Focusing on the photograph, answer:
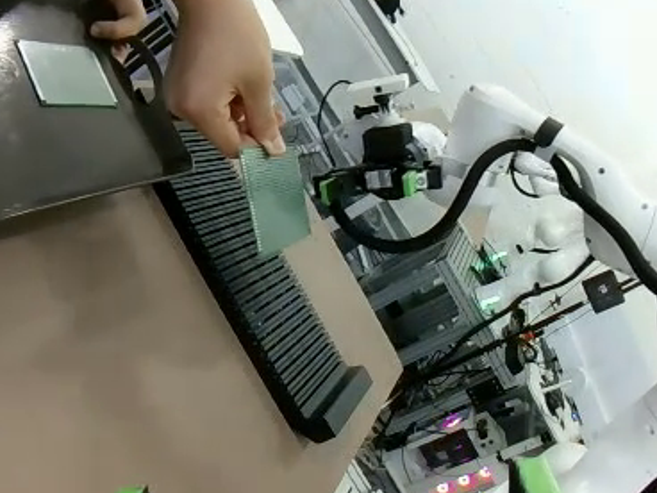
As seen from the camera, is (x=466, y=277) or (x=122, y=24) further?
(x=466, y=277)

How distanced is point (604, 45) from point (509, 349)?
1606 mm

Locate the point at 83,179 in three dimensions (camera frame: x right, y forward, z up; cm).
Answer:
(-23.5, 59.1, 6.7)

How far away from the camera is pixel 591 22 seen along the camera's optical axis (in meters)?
2.875

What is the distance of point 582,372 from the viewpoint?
3.106 m

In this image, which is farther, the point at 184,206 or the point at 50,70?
the point at 184,206

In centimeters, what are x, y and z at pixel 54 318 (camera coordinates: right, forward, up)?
(-23.6, 52.2, -5.9)

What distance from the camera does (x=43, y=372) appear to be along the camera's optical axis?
483 mm

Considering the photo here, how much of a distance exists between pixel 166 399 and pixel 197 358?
0.080 metres

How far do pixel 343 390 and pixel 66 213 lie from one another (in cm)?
42.8

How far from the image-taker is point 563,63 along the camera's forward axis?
2.962m

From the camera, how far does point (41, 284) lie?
52.9cm

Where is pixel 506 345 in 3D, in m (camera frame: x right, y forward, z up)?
(0.711, 2.499, -0.387)

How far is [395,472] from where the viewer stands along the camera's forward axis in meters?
2.702

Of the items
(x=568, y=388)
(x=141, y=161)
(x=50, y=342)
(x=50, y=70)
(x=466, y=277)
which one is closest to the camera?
(x=50, y=342)

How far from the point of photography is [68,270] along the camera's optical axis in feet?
1.855

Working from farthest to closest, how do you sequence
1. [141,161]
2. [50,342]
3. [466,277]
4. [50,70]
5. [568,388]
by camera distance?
[568,388] → [466,277] → [141,161] → [50,70] → [50,342]

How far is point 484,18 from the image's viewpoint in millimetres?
3022

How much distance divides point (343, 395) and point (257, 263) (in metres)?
0.206

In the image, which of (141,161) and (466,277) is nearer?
(141,161)

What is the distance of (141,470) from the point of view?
1.708ft

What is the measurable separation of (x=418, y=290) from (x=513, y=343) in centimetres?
43.4

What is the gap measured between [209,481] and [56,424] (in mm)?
178
